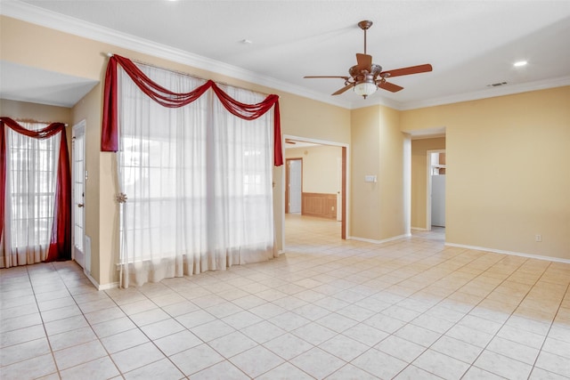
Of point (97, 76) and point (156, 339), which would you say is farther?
point (97, 76)

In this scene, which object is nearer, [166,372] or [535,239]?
[166,372]

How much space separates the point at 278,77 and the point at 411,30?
2.34 metres

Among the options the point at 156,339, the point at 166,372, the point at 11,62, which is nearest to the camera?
the point at 166,372

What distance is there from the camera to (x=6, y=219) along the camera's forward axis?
474 centimetres

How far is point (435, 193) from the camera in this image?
9.19 metres

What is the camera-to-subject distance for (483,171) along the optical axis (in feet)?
20.1

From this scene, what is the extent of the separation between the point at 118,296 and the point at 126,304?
0.30 metres

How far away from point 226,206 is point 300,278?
1.50 meters

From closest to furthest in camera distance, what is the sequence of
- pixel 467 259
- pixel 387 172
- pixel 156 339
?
pixel 156 339 < pixel 467 259 < pixel 387 172

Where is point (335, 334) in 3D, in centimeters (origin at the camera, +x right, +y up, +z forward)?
(44, -125, 279)

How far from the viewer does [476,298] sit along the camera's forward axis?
363 cm

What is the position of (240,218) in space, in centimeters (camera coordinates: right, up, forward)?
(-69, -44, 495)

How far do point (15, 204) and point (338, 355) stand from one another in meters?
5.16

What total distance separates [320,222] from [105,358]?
309 inches

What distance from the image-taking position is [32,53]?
3.33m

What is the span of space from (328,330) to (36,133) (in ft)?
16.8

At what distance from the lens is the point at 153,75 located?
4.11 meters

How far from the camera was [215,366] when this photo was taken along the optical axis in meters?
2.30

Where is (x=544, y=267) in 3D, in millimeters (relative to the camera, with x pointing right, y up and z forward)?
(4025, -1201, 4977)

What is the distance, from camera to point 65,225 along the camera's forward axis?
5270 mm

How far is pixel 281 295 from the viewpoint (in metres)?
3.72
